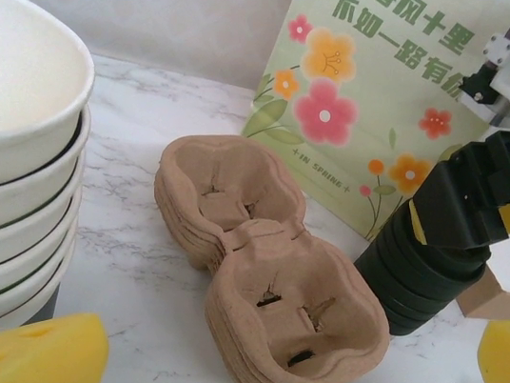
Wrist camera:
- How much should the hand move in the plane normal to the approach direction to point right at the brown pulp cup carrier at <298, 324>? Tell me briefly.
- You'd move 0.3 cm to the right and 12.7 cm down.
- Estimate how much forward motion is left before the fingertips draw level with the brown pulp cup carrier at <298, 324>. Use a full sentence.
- Depth-wise, along the approach, the brown pulp cup carrier at <298, 324> lies in front of the fingers by 13.1 cm.
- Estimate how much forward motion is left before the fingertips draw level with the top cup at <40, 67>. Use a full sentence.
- Depth-wise, along the approach, the top cup at <40, 67> lies in front of the fingers by 6.7 cm.
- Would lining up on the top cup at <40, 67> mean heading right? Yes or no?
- no
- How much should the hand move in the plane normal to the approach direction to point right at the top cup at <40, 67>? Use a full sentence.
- Move the gripper 8.9 cm to the left and 5.6 cm up.
